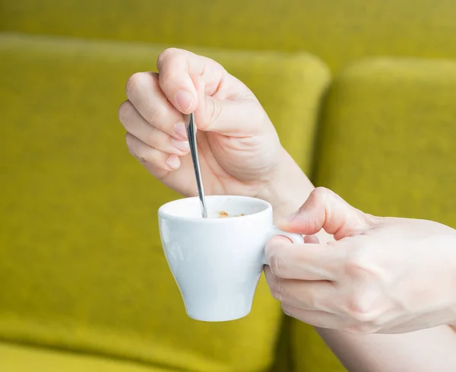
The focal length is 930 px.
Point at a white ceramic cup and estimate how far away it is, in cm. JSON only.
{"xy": [217, 253], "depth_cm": 50.8}
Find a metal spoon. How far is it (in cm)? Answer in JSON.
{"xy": [195, 160], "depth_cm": 54.6}
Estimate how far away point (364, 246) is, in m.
0.495
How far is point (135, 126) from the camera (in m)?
0.598
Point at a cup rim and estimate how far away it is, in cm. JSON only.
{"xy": [214, 220], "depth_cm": 50.0}
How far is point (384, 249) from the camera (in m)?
0.500
